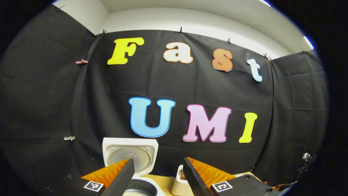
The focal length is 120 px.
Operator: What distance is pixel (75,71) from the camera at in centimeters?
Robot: 65.5 centimeters
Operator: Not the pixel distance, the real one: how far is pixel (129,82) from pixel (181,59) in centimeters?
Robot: 44.6 centimeters
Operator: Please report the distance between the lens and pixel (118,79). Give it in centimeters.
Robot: 77.1 centimeters
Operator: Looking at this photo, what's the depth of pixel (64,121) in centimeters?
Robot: 54.7 centimeters
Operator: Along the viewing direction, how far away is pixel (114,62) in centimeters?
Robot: 78.8 centimeters
